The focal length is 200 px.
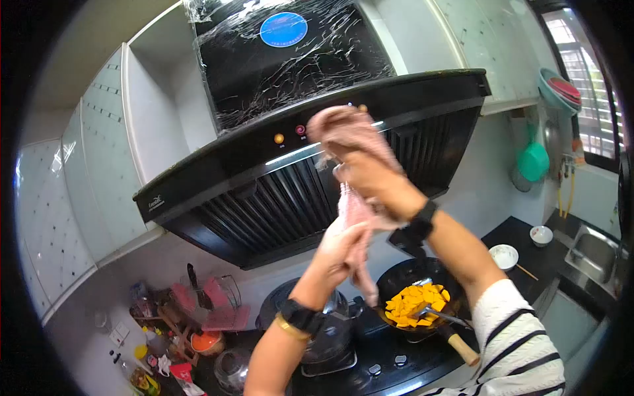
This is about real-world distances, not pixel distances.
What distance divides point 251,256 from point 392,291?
0.567 metres

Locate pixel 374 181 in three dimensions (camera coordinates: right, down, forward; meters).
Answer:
(0.076, -0.025, 0.303)

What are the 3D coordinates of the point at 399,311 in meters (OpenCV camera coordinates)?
(0.284, 0.431, 0.644)

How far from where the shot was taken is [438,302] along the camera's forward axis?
615 millimetres

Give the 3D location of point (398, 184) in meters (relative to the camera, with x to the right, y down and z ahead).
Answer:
(0.112, -0.021, 0.298)

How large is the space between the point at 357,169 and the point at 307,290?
0.620 feet

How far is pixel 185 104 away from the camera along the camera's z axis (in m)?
0.624

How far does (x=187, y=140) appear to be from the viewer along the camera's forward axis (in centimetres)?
70.2

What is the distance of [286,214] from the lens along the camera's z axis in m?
0.599

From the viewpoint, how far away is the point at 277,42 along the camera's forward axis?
315mm

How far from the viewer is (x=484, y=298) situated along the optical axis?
17.0 cm

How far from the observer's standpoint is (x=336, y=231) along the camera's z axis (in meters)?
0.298

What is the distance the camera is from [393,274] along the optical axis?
0.708 meters

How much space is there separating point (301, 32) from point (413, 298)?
93.4 centimetres

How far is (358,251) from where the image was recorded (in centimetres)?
27.5

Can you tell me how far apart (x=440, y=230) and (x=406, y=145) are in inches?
12.88

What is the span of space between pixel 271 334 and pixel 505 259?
3.478 feet
